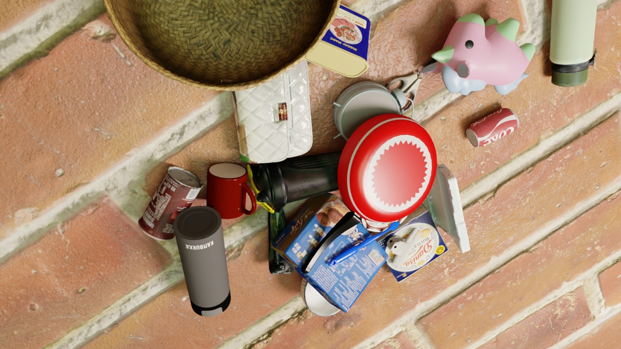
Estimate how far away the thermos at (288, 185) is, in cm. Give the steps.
Edge pixels: (248, 179), (338, 165)
Physical span across the view ≈ 17.4 cm
Apparent span = √((338 - 248)² + (179 - 165)²) = 91 px
Focal length ≈ 450 px
Depth = focal length · physical span / apparent span = 450 · 17.4 / 91 = 86.0 cm
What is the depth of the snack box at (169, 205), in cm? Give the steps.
Edge pixels: (188, 170), (150, 237)
Physical span across the view ≈ 14.0 cm
Apparent span = √((188 - 150)² + (237 - 170)²) = 77 px
Depth = focal length · physical span / apparent span = 450 · 14.0 / 77 = 81.8 cm
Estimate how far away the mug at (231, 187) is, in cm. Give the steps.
Edge pixels: (231, 163), (231, 219)
Physical span across the view ≈ 10.4 cm
Apparent span = 219 - 163 = 56 px
Depth = focal length · physical span / apparent span = 450 · 10.4 / 56 = 83.6 cm
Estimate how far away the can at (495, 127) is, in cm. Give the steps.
Edge pixels: (468, 139), (517, 115)
Physical span across the view ≈ 11.5 cm
Apparent span = √((517 - 468)² + (139 - 115)²) = 55 px
Depth = focal length · physical span / apparent span = 450 · 11.5 / 55 = 94.1 cm
